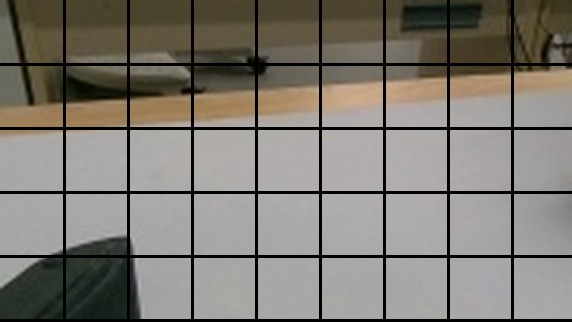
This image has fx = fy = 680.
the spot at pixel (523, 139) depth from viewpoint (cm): 42.1
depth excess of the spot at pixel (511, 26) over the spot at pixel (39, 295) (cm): 156.0
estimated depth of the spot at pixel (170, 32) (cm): 147.8
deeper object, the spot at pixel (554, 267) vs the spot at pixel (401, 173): spot at pixel (401, 173)
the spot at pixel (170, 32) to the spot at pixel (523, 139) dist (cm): 115.1
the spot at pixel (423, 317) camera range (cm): 26.5
